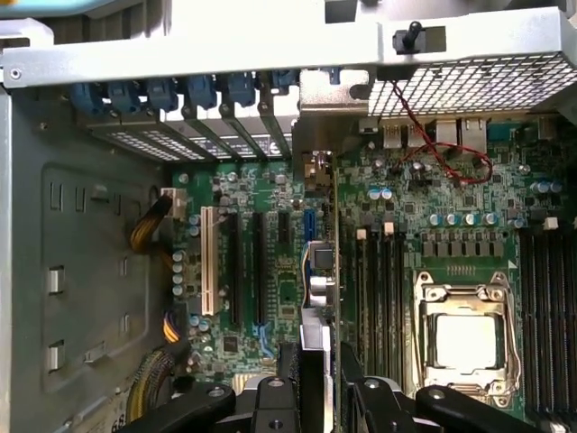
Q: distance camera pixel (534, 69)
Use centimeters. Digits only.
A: 16.0
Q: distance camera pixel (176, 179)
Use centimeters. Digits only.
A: 29.9
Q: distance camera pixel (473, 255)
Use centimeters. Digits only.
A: 26.7
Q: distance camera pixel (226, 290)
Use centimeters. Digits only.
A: 28.8
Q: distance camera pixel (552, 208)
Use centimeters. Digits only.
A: 26.6
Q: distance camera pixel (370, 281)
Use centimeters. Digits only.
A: 27.7
